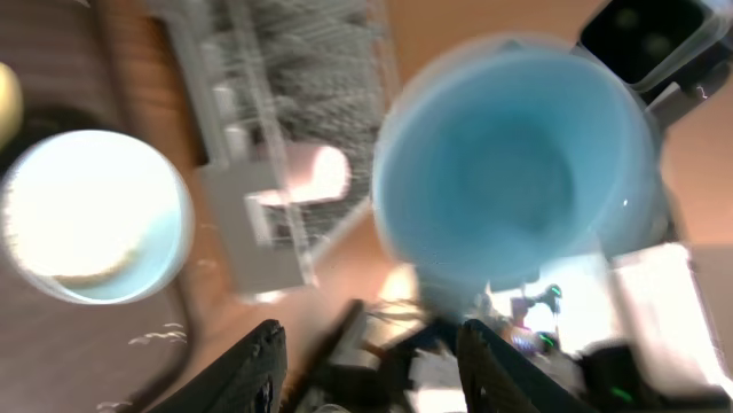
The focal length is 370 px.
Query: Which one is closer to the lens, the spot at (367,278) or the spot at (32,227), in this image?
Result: The spot at (32,227).
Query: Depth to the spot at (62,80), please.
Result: Approximately 28.1 cm.
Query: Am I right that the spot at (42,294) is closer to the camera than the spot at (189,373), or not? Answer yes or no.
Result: Yes.
